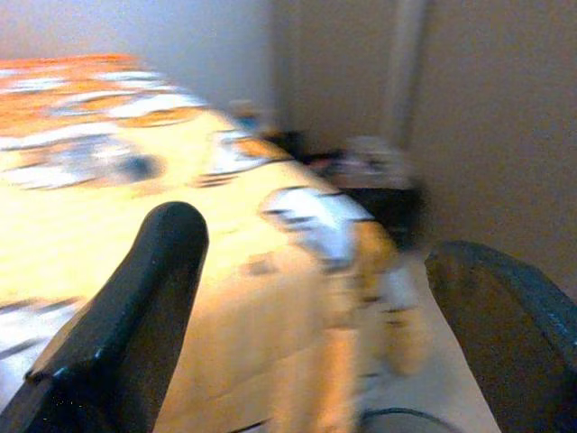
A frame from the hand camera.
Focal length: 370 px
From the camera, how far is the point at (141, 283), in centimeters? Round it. 7 cm
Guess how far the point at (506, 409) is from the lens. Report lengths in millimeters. 74 mm
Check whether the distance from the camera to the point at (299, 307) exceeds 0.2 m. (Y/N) Y
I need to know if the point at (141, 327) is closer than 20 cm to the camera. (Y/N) Y
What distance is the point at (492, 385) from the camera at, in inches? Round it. 3 in
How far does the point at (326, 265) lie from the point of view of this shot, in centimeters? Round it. 43 cm
